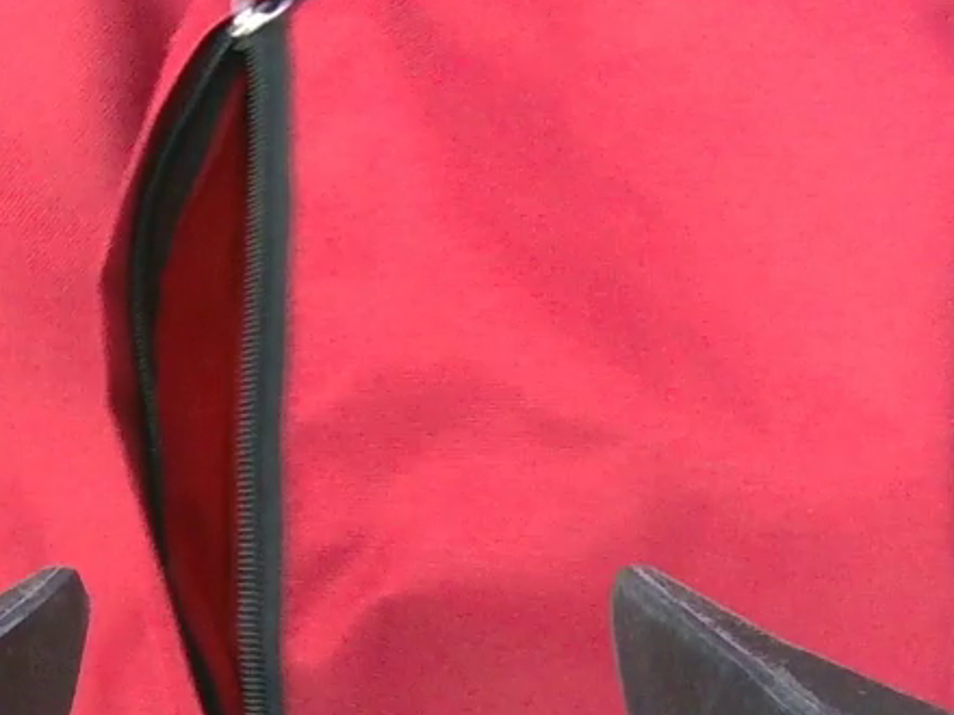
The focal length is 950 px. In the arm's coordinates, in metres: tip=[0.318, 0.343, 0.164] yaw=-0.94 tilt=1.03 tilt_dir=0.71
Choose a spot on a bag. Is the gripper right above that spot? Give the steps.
Bag: pixel (361, 295)
Spot straight below the gripper: (373, 592)
Offset right in the picture ≈ -0.003 m
Offset up in the picture ≈ 0.063 m
Picture right, in the arm's axes = (cos(yaw), sin(yaw)) = (cos(-0.94), sin(-0.94)) = (0.590, -0.808)
Picture up, in the arm's axes = (-sin(yaw), cos(yaw)) = (0.808, 0.590)
Move = offset right × picture right + offset up × picture up = -0.003 × (0.590, -0.808) + 0.063 × (0.808, 0.590) = (0.049, 0.040) m
New position = tip + move = (0.318, 0.343) + (0.049, 0.040) = (0.367, 0.383) m
Distance to move = √(0.049² + 0.040²) = 0.063 m
Lined up (within 0.02 m)? 0.063 ≥ 0.02, so no
